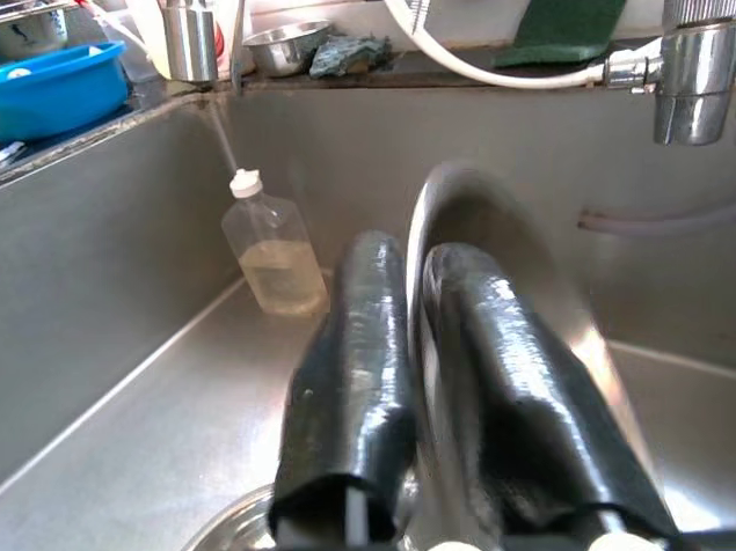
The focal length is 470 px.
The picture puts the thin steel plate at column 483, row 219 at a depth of 179 mm.
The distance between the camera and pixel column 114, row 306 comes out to 449 mm.
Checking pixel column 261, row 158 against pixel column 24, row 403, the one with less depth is pixel column 24, row 403.
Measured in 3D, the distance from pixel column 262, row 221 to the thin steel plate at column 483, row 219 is 307 mm.
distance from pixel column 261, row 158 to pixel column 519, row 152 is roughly 274 mm
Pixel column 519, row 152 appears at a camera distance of 338 mm.
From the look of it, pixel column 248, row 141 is 487 mm from the camera.
